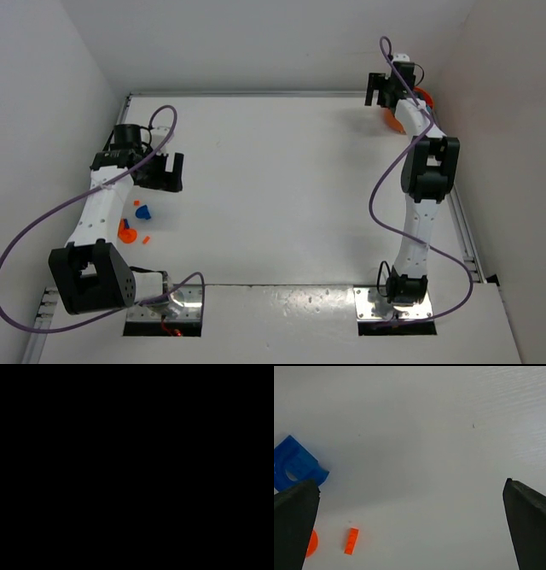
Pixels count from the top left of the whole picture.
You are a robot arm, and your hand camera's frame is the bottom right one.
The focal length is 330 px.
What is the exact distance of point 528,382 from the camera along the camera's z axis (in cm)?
26.6

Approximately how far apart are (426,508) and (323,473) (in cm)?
10.0

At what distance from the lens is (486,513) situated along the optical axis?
31.4 centimetres

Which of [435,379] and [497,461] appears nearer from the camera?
[435,379]

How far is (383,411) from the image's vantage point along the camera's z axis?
0.275 meters

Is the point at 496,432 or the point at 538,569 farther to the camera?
the point at 496,432

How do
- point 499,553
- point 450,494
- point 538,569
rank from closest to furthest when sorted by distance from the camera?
point 538,569, point 450,494, point 499,553

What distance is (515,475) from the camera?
300mm

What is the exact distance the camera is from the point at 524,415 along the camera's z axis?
27.7cm

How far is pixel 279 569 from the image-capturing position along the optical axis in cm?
11.6

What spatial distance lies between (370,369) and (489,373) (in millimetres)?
98

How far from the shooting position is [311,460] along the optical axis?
282 mm

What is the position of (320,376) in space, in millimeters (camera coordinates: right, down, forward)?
(-72, -75, 262)

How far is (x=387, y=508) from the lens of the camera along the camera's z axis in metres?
0.311

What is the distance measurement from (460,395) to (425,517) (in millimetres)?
121

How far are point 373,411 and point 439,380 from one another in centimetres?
6.1

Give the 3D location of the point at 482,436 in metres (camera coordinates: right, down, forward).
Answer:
(0.064, -0.028, 0.284)
